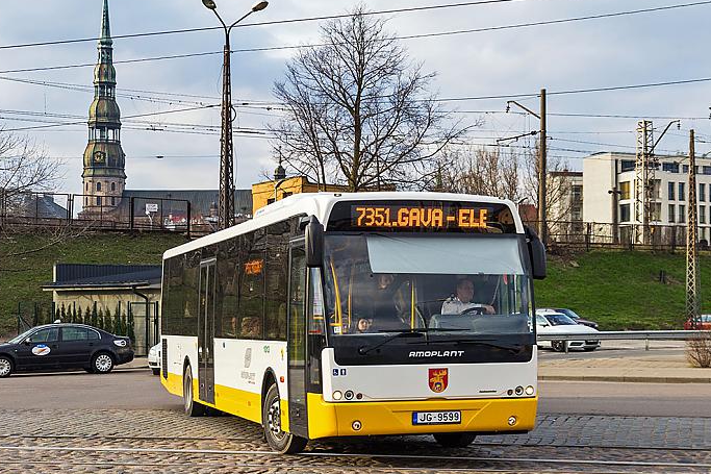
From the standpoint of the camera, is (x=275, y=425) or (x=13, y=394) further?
(x=13, y=394)

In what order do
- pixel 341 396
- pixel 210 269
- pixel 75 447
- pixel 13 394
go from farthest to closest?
pixel 13 394
pixel 210 269
pixel 75 447
pixel 341 396

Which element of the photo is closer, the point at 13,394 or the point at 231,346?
the point at 231,346

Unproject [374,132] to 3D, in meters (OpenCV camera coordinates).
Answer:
(0.74, -4.09, 44.50)

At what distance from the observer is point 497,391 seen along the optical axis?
11.8 m

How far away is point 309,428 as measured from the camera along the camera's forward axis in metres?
11.7

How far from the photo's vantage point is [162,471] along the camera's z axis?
1179 centimetres

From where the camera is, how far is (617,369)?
96.9 ft

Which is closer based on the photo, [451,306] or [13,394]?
[451,306]

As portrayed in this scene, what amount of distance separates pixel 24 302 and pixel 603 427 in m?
42.9

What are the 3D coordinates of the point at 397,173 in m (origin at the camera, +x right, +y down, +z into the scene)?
(1.64, -2.50, 44.51)

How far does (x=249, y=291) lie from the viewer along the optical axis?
568 inches

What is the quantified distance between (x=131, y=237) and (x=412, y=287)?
2212 inches

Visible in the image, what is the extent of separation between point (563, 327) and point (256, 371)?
31007mm

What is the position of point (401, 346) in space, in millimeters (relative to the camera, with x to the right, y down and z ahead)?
(468, 1117, 11560)

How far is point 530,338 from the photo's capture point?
12011 mm

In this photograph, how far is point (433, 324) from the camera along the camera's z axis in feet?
38.5

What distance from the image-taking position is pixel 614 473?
11256 mm

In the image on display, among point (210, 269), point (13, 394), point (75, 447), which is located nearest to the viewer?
point (75, 447)

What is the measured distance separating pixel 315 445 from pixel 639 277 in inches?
2454

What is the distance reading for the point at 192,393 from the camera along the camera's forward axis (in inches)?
703

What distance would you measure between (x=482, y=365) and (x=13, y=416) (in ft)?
31.6

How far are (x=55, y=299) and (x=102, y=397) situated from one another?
1098 inches
